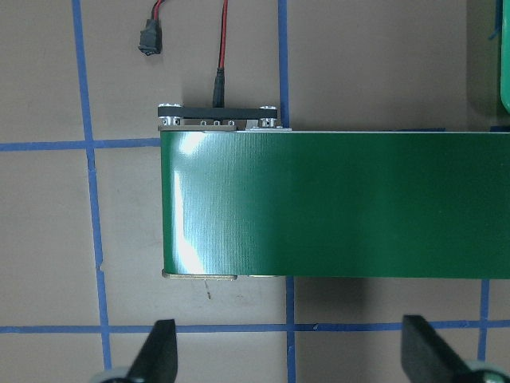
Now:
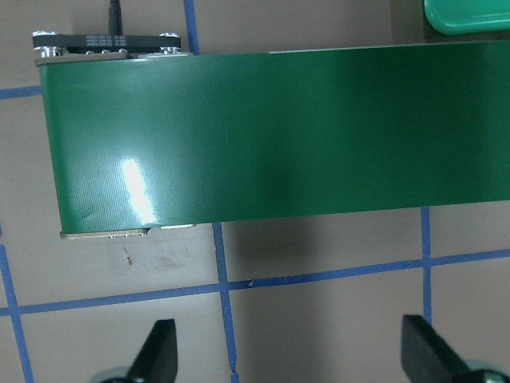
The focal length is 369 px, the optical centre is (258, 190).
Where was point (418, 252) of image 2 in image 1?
[476, 314]
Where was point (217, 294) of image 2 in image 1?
[284, 333]
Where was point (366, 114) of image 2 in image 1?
[442, 191]
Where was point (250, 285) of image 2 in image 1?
[315, 328]
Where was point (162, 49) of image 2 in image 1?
[261, 119]
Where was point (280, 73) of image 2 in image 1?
[366, 150]
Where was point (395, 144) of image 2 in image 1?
[467, 220]
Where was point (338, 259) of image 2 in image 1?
[398, 313]
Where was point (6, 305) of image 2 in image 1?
[99, 323]
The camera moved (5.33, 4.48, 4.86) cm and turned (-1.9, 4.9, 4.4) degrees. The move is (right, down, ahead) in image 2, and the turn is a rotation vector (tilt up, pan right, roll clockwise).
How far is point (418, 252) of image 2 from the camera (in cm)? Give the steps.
Same point in image 1: (476, 314)
Lens distortion: small
With the camera's turn undone = (476, 314) rotated by (1.9, -4.9, -4.4) degrees = (441, 280)
Disparity in y = 280 - 252 = 28 px
Pixels from centre = 280 - 190 = 90 px
Depth = (focal length × move down - pixels from centre × move ahead) / disparity = (369 × 4.48 - 90 × 4.86) / 28 = (1653.12 - 437.4) / 28 = 1215.72 / 28 = 43.4 cm
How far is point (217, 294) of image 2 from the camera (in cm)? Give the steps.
Same point in image 1: (284, 333)
Lens distortion: small
With the camera's turn undone = (284, 333) rotated by (1.9, -4.9, -4.4) degrees = (263, 317)
Disparity in x = 263 - 217 = 46 px
Pixels from centre = 263 - 258 = 5 px
Depth = (focal length × move right - pixels from centre × move ahead) / disparity = (369 × 5.33 - 5 × 4.86) / 46 = (1966.77 - 24.3) / 46 = 1942.47 / 46 = 42.2 cm
